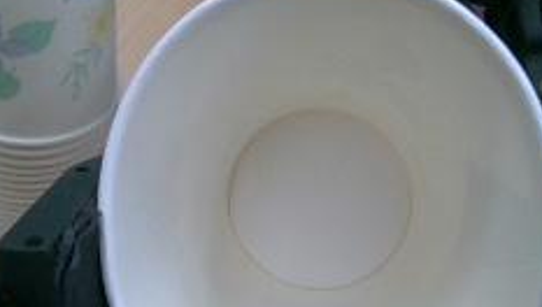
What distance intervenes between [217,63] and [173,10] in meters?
0.35

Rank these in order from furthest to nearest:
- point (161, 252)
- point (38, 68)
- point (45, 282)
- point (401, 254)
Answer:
point (38, 68), point (401, 254), point (161, 252), point (45, 282)

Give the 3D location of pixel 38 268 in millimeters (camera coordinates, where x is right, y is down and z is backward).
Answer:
(-31, 15, -66)

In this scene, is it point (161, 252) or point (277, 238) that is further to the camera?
point (277, 238)

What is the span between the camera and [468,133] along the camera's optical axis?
92mm

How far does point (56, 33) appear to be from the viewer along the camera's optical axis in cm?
16.0

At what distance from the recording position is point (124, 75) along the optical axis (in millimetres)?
352

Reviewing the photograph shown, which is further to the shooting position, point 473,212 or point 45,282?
point 473,212

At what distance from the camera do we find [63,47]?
0.539 feet

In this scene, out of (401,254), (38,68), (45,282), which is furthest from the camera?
(38,68)

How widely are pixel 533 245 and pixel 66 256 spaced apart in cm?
7.2

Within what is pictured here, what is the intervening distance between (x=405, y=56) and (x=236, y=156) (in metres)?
0.05

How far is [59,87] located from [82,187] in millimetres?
104

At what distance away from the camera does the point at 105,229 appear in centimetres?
7.9

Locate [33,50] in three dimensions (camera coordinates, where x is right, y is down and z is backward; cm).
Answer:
(-7.6, -3.3, -16.0)

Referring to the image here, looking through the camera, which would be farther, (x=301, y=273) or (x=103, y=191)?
(x=301, y=273)

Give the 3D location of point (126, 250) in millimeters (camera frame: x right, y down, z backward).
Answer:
(-24, 16, -83)

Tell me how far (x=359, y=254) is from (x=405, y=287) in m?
0.02

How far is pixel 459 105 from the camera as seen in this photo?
9.1 centimetres

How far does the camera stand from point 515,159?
8.5 centimetres

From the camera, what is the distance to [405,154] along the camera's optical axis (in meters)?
0.12

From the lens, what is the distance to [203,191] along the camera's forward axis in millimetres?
114

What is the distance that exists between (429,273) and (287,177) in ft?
0.14
